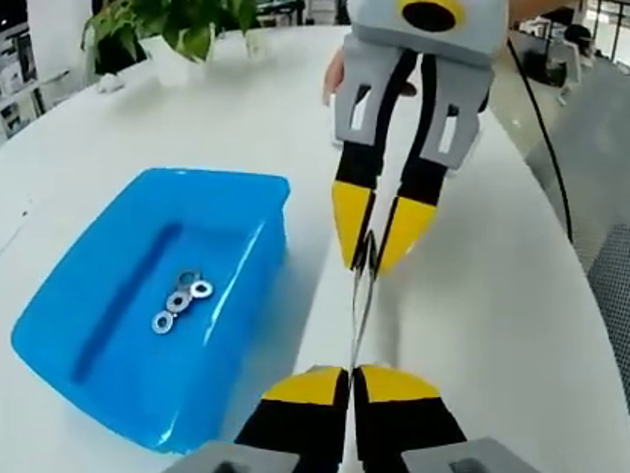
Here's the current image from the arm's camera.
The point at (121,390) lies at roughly 6 inches from the camera.
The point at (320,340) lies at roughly 7 inches from the camera.
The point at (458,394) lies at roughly 6 inches from the camera.
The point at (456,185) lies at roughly 11 inches from the camera.
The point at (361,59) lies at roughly 6 inches from the camera.
